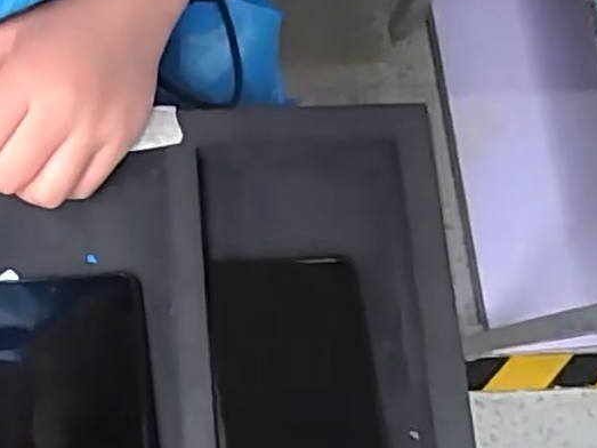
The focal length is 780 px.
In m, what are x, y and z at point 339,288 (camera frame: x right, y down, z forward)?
(0.019, 0.033, 0.405)

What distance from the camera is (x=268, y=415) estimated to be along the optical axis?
378 millimetres

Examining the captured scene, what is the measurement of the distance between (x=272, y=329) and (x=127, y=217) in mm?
94

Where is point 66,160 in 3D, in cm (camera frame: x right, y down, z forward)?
(-10.6, -2.9, 34.9)

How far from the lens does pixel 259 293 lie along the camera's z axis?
0.40 metres

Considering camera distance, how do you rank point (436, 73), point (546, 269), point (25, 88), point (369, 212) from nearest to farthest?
point (25, 88) < point (369, 212) < point (546, 269) < point (436, 73)

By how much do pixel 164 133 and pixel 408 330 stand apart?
0.16 meters

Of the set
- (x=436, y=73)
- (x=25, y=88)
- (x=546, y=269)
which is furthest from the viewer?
(x=436, y=73)

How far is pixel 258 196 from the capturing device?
41.4cm

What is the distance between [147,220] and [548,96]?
2.708 ft

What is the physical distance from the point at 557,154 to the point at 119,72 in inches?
32.60

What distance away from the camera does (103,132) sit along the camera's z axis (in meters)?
0.36

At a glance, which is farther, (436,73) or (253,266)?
(436,73)

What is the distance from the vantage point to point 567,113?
42.82 inches

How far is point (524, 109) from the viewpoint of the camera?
3.669ft

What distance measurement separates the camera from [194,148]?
392 millimetres

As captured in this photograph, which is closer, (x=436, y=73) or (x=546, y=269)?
(x=546, y=269)

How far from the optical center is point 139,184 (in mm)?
404

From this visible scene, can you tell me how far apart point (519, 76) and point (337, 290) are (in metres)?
0.81

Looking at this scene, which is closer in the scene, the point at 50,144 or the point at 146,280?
the point at 50,144

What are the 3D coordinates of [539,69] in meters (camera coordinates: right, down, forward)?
(0.312, -0.204, 1.117)

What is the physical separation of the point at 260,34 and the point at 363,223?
19.4cm

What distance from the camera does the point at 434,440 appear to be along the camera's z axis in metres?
0.39
